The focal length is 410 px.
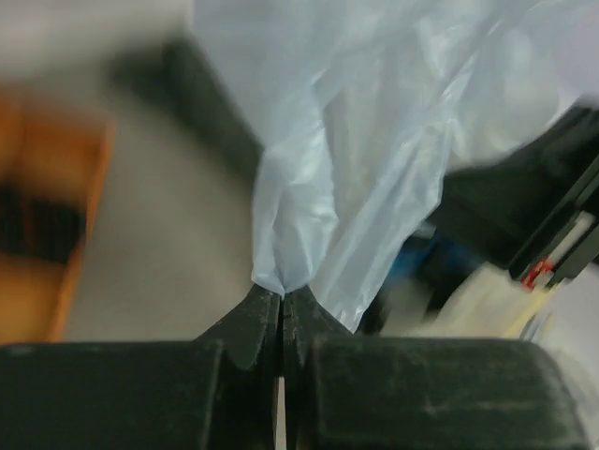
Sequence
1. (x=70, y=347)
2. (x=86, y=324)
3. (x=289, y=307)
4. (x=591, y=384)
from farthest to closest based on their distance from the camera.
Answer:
(x=591, y=384)
(x=86, y=324)
(x=289, y=307)
(x=70, y=347)

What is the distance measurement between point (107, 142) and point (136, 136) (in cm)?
4.7

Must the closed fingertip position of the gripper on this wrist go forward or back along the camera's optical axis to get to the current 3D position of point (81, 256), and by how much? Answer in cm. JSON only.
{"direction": "forward", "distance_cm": 26.6}

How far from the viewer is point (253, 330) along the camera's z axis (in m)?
0.09

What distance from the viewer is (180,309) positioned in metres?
0.48

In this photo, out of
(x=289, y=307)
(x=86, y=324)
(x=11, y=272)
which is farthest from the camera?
(x=86, y=324)

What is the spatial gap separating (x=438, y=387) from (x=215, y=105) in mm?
570

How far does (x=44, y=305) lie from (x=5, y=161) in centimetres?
16.7

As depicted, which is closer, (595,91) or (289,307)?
(289,307)

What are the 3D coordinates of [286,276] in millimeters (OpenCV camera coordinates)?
(-4, 16, 128)

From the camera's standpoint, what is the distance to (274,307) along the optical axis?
10.3 centimetres

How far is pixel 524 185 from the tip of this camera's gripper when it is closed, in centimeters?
16.7

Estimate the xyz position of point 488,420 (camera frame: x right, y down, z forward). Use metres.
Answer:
(0.014, 0.015, 0.031)

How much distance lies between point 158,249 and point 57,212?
0.13m

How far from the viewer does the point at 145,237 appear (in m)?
0.50

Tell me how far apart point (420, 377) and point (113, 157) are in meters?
0.55

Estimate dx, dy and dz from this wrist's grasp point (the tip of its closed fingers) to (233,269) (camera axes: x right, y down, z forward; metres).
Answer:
(-0.081, 0.040, 0.387)

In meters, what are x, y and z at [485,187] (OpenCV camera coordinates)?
(0.110, -0.023, 0.244)

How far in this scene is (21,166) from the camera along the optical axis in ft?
1.43

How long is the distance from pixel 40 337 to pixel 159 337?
0.389 feet

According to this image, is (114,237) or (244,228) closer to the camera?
(114,237)

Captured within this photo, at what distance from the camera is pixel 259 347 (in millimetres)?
76

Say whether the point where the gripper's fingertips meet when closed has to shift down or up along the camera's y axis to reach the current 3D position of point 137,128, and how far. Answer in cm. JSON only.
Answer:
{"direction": "up", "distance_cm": 14.9}

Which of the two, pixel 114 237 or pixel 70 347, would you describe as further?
pixel 114 237

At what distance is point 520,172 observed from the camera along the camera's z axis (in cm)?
23.5

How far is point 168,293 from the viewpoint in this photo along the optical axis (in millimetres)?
481

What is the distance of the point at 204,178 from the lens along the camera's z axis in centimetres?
57.0
